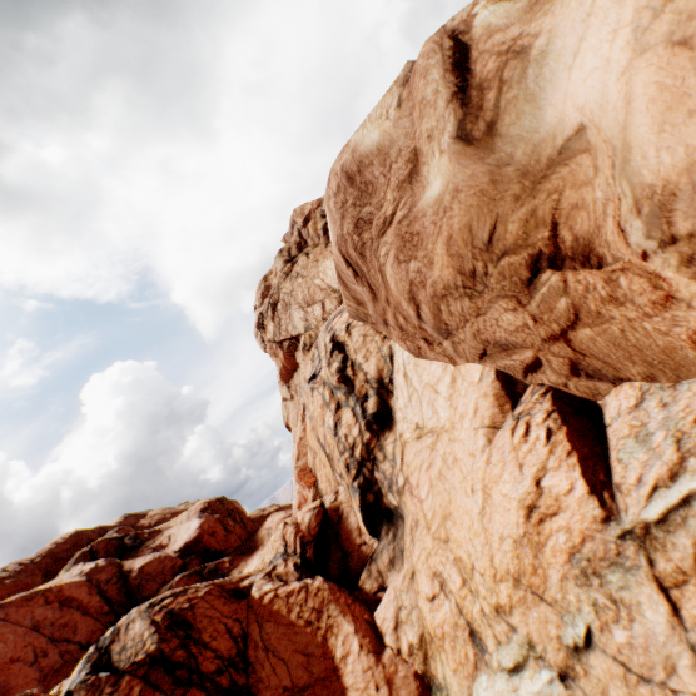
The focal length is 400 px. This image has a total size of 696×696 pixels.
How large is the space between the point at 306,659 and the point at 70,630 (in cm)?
4184

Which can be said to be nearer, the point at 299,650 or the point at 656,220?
the point at 656,220

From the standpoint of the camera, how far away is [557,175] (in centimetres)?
695

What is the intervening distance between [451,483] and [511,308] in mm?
4709

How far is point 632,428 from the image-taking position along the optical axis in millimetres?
6719

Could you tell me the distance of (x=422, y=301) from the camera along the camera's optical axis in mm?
10658

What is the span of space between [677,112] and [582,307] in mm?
3006

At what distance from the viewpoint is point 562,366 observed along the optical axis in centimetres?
797

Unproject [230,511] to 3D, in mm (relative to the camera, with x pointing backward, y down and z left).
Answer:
(-58709, 23460, 16860)

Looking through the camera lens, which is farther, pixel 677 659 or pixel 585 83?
pixel 585 83

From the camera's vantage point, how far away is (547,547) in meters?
6.83

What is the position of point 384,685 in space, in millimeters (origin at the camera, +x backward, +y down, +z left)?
(-8902, 7298, -806)

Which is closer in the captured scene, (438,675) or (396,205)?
(438,675)

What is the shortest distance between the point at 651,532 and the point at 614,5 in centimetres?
716

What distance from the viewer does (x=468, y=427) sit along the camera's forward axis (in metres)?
9.72

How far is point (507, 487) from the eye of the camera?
7.93 m

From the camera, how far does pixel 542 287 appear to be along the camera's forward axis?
7.33m

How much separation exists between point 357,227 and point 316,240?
26.7 meters

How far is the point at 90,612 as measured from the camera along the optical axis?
40.7 metres

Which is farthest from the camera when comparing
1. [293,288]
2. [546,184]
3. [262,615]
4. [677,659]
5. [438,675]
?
[293,288]

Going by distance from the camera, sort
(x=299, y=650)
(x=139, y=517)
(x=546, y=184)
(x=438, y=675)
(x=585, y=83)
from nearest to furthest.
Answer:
1. (x=585, y=83)
2. (x=546, y=184)
3. (x=438, y=675)
4. (x=299, y=650)
5. (x=139, y=517)

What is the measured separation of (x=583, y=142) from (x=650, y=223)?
77.4 inches

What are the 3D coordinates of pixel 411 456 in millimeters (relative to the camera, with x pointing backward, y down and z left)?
(-12335, 3288, -1940)
